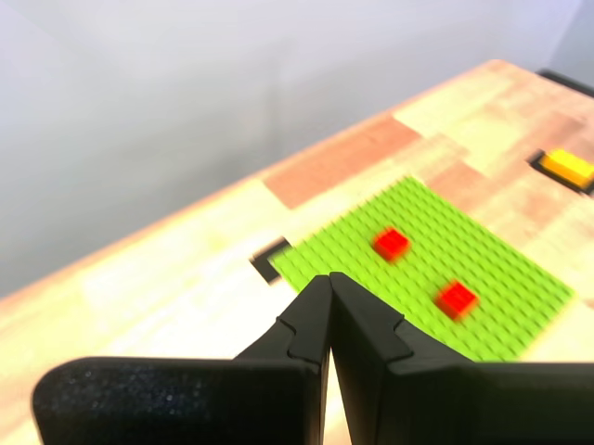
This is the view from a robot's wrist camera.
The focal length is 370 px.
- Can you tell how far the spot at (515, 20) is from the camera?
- 176.8 cm
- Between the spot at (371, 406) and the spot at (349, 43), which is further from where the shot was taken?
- the spot at (349, 43)
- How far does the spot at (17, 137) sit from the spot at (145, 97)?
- 29.0 cm
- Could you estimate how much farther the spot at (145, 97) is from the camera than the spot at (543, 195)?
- 38.3 cm
